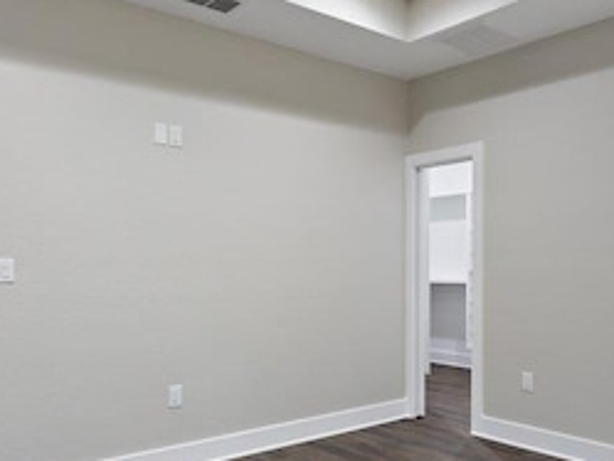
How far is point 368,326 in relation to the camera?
4.90 meters

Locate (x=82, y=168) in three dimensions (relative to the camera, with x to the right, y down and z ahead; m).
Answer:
(-1.22, -0.33, 3.69)

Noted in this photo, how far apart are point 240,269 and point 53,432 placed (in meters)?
1.46

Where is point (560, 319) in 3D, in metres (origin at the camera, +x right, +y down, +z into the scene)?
(1.69, 0.59, 4.02)

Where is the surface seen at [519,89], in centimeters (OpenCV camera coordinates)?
(150, -97, 439)

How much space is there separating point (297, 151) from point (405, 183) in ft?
3.62

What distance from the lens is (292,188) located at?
4.54m

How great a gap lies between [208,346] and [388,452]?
1390mm

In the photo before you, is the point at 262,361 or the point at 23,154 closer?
the point at 23,154

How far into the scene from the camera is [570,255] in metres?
3.99

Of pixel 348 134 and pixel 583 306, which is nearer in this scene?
pixel 583 306

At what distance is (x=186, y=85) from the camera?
4.09 m

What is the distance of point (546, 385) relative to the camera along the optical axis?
4084 mm

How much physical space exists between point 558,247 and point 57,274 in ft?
9.99

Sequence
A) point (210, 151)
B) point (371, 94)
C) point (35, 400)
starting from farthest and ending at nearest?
1. point (371, 94)
2. point (210, 151)
3. point (35, 400)

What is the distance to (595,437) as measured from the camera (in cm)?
375

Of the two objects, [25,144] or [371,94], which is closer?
[25,144]

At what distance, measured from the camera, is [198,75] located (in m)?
4.15

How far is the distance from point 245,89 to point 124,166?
101 cm

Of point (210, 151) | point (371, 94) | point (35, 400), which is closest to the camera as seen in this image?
point (35, 400)

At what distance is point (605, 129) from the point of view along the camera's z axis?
12.6ft

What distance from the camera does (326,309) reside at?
467 cm

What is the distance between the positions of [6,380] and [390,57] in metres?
3.27
